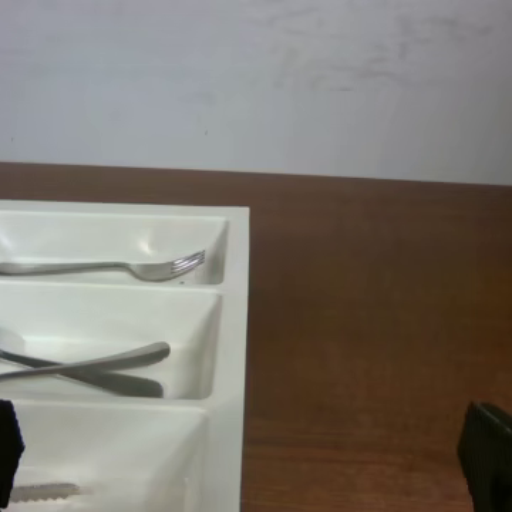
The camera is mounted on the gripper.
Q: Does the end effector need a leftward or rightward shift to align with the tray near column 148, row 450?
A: left
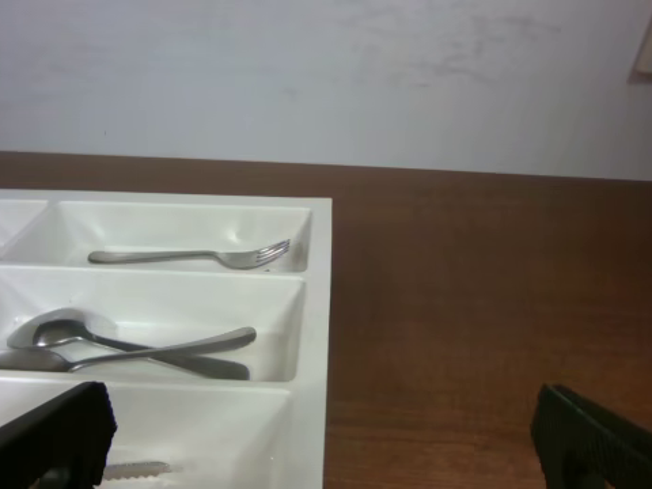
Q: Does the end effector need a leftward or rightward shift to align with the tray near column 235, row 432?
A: left
